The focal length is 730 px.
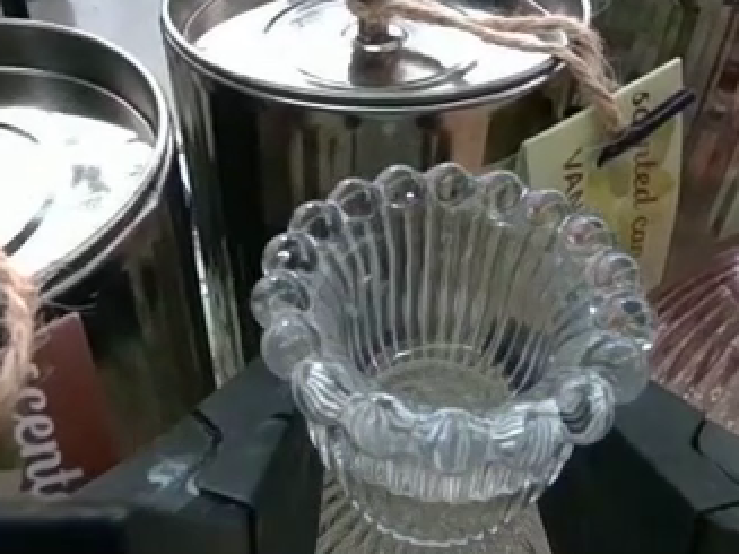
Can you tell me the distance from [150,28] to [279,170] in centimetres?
250.4

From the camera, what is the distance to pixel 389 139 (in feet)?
0.352

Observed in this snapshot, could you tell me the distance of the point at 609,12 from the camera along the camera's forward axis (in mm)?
148

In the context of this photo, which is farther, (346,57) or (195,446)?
(346,57)

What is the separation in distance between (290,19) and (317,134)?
0.036m

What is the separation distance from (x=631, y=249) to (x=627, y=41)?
0.153ft

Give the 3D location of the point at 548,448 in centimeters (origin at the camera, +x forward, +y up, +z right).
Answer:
(7.1, -1.6, 1.7)

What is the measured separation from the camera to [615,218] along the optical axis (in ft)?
0.411

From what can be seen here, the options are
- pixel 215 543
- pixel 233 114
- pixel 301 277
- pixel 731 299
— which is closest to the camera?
pixel 215 543

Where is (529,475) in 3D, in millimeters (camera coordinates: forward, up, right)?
(74, -20, 16)

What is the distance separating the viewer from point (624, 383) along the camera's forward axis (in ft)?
0.241

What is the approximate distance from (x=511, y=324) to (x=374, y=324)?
16 mm

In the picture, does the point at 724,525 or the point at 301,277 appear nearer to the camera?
the point at 724,525

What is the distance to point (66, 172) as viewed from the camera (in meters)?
0.099

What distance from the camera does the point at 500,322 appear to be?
87 millimetres

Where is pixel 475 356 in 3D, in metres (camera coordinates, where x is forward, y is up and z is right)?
(0.091, -0.010, 0.013)

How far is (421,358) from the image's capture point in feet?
0.304

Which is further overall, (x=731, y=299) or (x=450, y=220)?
(x=731, y=299)

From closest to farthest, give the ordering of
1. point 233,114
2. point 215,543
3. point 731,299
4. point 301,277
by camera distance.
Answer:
point 215,543 → point 301,277 → point 233,114 → point 731,299

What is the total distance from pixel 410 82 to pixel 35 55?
0.198 ft

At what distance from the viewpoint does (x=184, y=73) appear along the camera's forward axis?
11.5 centimetres

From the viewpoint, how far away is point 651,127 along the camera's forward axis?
11.8 cm

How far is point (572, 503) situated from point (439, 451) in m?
0.023
